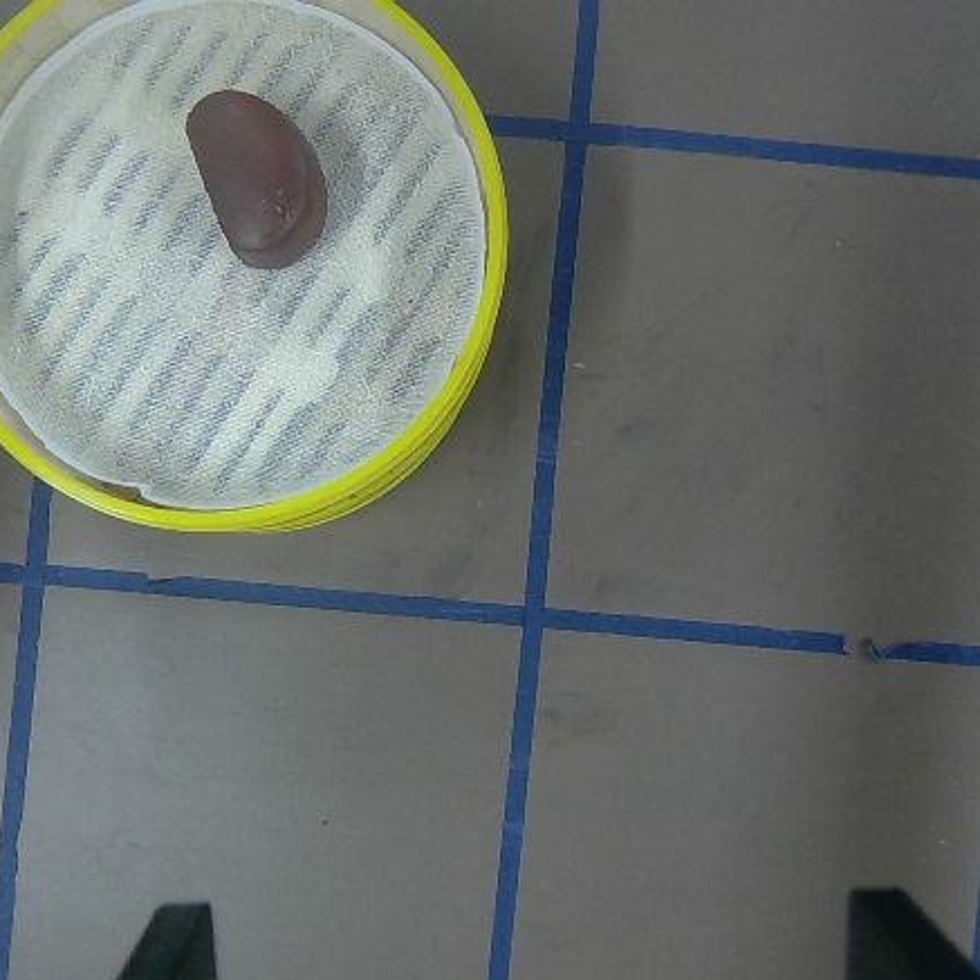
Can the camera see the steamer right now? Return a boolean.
true

